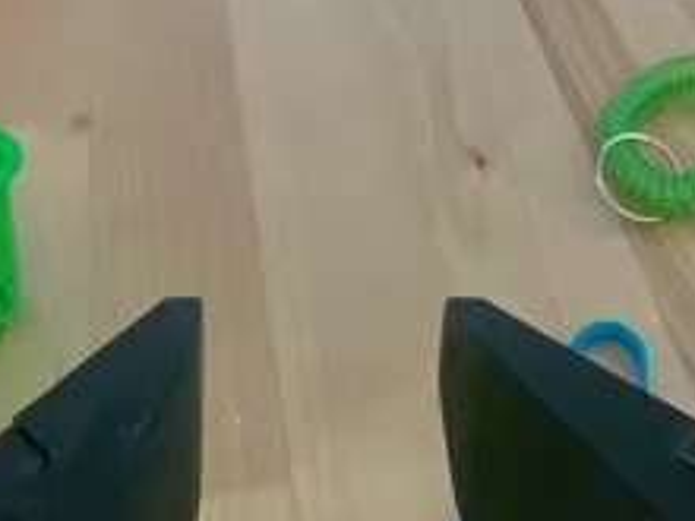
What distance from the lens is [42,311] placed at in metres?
0.273

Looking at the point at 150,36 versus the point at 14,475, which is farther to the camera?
the point at 150,36

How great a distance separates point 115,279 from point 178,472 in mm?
200

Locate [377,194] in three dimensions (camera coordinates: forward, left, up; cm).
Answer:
(29.2, -0.8, 1.9)

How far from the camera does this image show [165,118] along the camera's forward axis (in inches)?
12.34

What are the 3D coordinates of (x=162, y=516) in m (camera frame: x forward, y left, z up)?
(0.080, 0.014, -0.020)

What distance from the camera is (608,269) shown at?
10.80 inches

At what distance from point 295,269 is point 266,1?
114 mm

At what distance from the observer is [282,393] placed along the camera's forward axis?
0.839ft

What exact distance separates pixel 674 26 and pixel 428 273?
0.123 meters

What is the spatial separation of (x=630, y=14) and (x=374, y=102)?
0.293 ft

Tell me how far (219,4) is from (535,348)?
27.5 centimetres

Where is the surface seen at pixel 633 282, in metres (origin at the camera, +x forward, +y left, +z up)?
(0.271, -0.071, -0.005)

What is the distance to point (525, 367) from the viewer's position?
3.55 inches

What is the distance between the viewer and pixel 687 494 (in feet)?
0.229

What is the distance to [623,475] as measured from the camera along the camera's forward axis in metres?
0.072

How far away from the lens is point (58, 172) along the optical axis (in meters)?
0.302

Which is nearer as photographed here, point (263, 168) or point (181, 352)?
point (181, 352)

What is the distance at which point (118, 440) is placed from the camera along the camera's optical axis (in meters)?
0.072

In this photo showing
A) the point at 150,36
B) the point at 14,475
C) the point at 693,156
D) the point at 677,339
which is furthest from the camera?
the point at 150,36

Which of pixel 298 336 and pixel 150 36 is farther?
pixel 150 36

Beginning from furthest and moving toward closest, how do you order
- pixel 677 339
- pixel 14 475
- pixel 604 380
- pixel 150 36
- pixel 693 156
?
pixel 150 36 > pixel 693 156 > pixel 677 339 > pixel 604 380 > pixel 14 475

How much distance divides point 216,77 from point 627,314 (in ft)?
0.472
